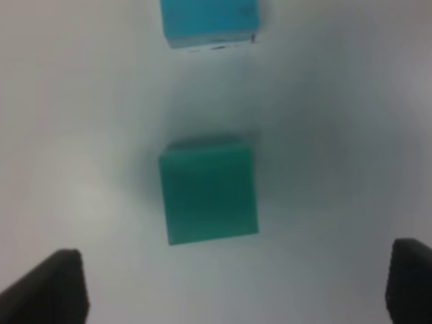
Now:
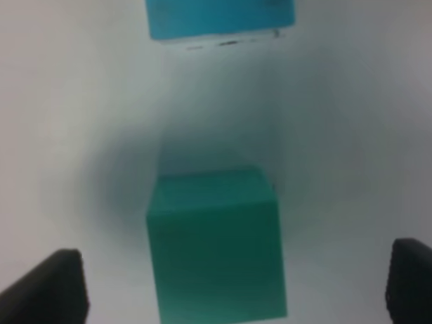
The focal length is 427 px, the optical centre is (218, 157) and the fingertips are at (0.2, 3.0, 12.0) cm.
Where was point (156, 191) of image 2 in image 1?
[167, 149]
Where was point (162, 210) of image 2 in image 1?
[170, 155]
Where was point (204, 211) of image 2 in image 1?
[200, 155]
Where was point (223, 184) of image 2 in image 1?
[214, 145]
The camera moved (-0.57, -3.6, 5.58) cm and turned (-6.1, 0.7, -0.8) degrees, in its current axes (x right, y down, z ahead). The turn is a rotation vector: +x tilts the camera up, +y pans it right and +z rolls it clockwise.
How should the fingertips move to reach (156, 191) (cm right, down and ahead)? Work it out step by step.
Match in image 1: (167, 149)
Lens distortion: small
Without the rotation = (167, 149) rotated by (6.1, -0.7, 0.8) degrees = (162, 102)
Shift in y = 102 - 191 = -89 px
Pixels from centre = 102 - 157 = -55 px
Depth = (focal length × move down - pixels from centre × move ahead) / shift = (427 × (-3.6) - (-55) × 5.58) / (-89) = (-1537.2 - (-306.9)) / (-89) = -1230.3 / (-89) = 13.8 cm
Right of the camera = (x - centre x) × depth / focal length = (156 - 218) × 13.8 / 427 = -2.0 cm
Down from the camera = (y - centre y) × depth / focal length = (191 - 157) × 13.8 / 427 = 1.1 cm
Offset = (right, down, depth) - fingertips = (-2.0, 1.1, 13.8) - (0.2, 3.0, 12.0) = (-2.2, -1.9, 1.8) cm
Between the fingers? no
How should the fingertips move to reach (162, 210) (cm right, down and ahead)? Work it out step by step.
Match in image 1: (170, 155)
Lens distortion: small
Without the rotation = (170, 155) rotated by (6.1, -0.7, 0.8) degrees = (165, 109)
Shift in y = 109 - 210 = -101 px
Pixels from centre = 109 - 157 = -48 px
Depth = (focal length × move down - pixels from centre × move ahead) / shift = (427 × (-3.6) - (-48) × 5.58) / (-101) = (-1537.2 - (-267.84)) / (-101) = -1269.36 / (-101) = 12.6 cm
Right of the camera = (x - centre x) × depth / focal length = (162 - 218) × 12.6 / 427 = -1.7 cm
Down from the camera = (y - centre y) × depth / focal length = (210 - 157) × 12.6 / 427 = 1.6 cm
Offset = (right, down, depth) - fingertips = (-1.7, 1.6, 12.6) - (0.2, 3.0, 12.0) = (-1.9, -1.4, 0.6) cm
Between the fingers? maybe
